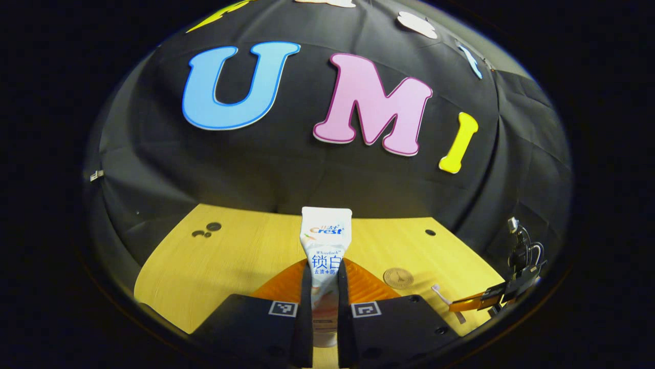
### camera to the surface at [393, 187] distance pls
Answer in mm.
531 mm

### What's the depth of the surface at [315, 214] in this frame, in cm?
14.9 cm

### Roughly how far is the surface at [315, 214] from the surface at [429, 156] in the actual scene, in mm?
521 mm

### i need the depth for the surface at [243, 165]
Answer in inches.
16.3 in

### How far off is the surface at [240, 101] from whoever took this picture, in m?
0.312 m

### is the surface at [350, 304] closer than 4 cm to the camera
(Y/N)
N

